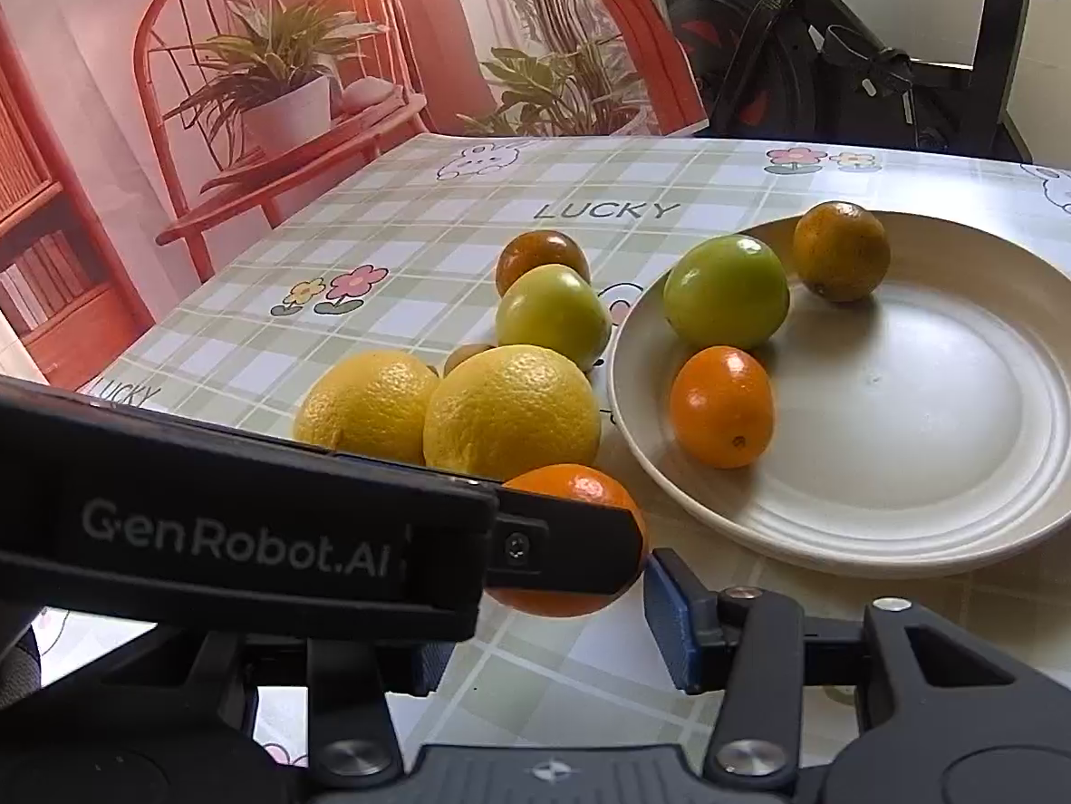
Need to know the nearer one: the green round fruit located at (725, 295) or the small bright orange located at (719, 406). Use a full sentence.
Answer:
In the comparison between the green round fruit located at (725, 295) and the small bright orange located at (719, 406), the closer to the camera is the small bright orange.
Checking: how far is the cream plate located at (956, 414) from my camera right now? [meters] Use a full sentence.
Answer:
The cream plate located at (956, 414) has a depth from the camera of 0.205 m.
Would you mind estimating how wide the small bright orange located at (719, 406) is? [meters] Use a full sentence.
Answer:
From the image, the width of the small bright orange located at (719, 406) is estimated at 0.033 m.
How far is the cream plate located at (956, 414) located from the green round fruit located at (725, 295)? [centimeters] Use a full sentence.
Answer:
The segment joining the cream plate located at (956, 414) and the green round fruit located at (725, 295) has a length of 9.5 cm.
